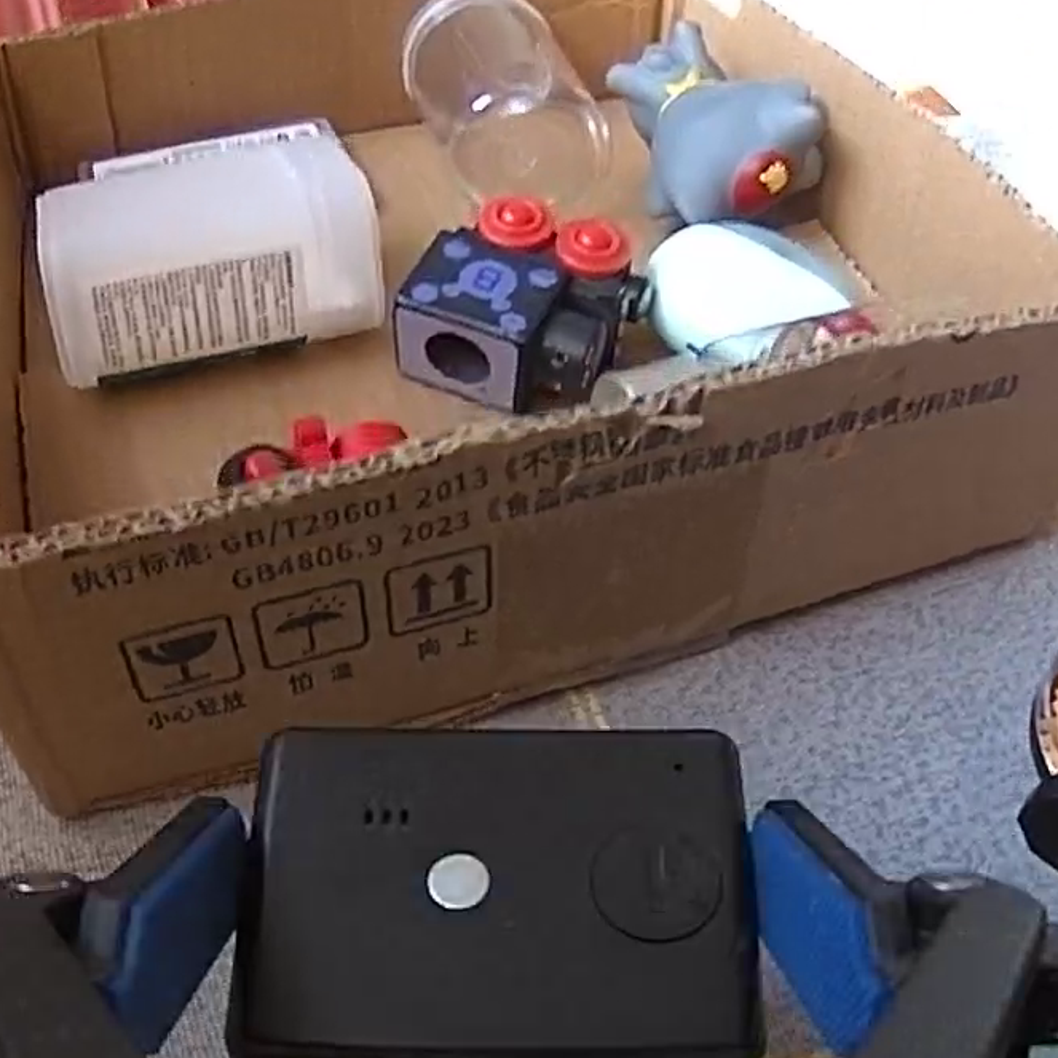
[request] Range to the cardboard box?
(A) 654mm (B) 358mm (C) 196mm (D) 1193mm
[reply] C
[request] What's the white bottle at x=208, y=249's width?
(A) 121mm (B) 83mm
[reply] B
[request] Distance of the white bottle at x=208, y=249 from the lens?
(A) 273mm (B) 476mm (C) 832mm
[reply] A
